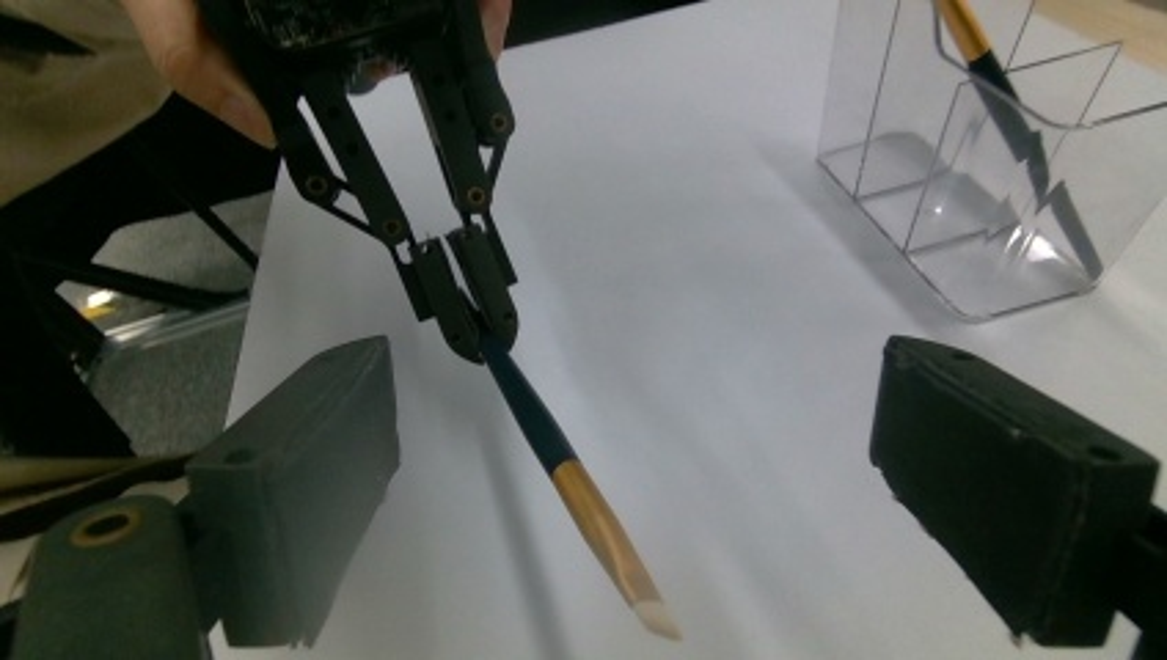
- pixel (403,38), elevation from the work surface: 13 cm
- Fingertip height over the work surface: 11 cm
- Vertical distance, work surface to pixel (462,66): 12 cm
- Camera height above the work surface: 19 cm
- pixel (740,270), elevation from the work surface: 0 cm
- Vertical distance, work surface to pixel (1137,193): 5 cm
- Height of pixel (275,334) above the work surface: 0 cm
